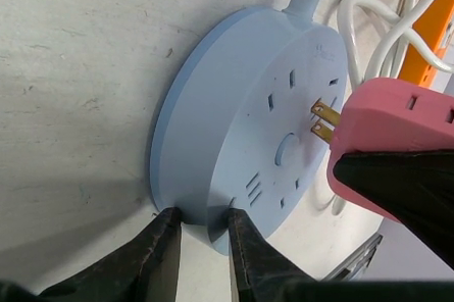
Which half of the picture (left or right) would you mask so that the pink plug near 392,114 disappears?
right

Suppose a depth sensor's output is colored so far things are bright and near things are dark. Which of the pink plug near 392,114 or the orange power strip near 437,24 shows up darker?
the pink plug

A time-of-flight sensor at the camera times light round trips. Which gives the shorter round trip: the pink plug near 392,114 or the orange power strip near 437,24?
the pink plug

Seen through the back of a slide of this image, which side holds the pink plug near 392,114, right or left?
left

